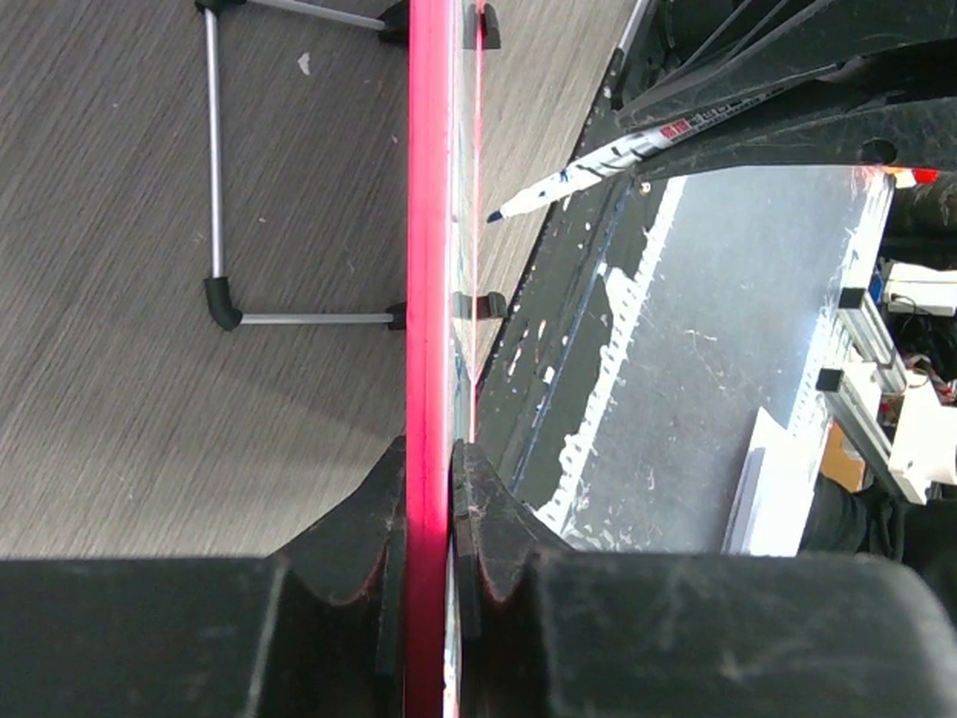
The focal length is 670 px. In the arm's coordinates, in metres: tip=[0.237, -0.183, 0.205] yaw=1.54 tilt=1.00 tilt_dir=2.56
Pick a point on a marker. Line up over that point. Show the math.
Marker: pixel (615, 157)
Going straight down, the gripper lands at: (163, 389)
Offset right in the picture ≈ 0.099 m
Offset up in the picture ≈ 0.085 m
Picture right, in the arm's axes = (cos(yaw), sin(yaw)) = (cos(1.54), sin(1.54)) = (0.031, 1.000)
Picture up, in the arm's axes = (-sin(yaw), cos(yaw)) = (-1.000, 0.031)
Move = offset right × picture right + offset up × picture up = 0.099 × (0.031, 1.000) + 0.085 × (-1.000, 0.031) = (-0.082, 0.102) m
Target = tip + move = (0.237, -0.183) + (-0.082, 0.102) = (0.155, -0.081) m
Distance to move = √((-0.082)² + 0.102²) = 0.131 m
Lined up before the move (within 0.02 m)? 0.131 ≥ 0.02, so no
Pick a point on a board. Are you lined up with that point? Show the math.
Board: pixel (430, 269)
Going straight down, the gripper lands at: (163, 389)
Offset right in the picture ≈ -0.034 m, after correcting for the viewing angle (in raw pixels, the point is right of the landing spot)
Offset up in the picture ≈ 0.035 m
Picture right, in the arm's axes = (cos(yaw), sin(yaw)) = (cos(1.54), sin(1.54)) = (0.031, 1.000)
Picture up, in the arm's axes = (-sin(yaw), cos(yaw)) = (-1.000, 0.031)
Move = offset right × picture right + offset up × picture up = -0.034 × (0.031, 1.000) + 0.035 × (-1.000, 0.031) = (-0.036, -0.033) m
Target = tip + move = (0.237, -0.183) + (-0.036, -0.033) = (0.201, -0.216) m
Distance to move = √((-0.036)² + (-0.033)²) = 0.049 m
Lined up (within 0.02 m)? 0.049 ≥ 0.02, so no
